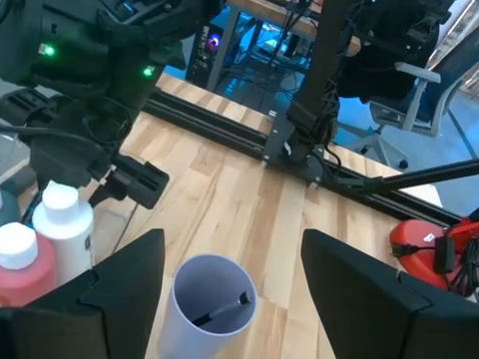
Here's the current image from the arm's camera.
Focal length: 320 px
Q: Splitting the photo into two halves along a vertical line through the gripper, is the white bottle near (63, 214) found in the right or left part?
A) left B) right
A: A
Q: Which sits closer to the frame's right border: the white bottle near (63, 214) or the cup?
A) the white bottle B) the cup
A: B
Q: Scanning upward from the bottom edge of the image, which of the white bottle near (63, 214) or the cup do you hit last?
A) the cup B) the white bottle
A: B
